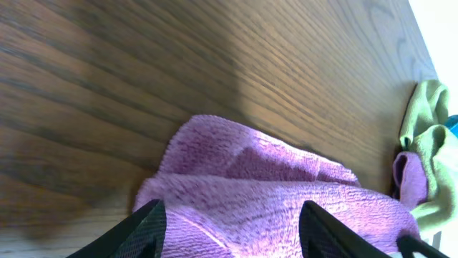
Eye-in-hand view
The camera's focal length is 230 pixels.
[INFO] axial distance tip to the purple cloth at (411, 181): 23.4 cm.
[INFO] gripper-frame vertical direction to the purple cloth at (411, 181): Down.
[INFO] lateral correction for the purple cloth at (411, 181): Right.
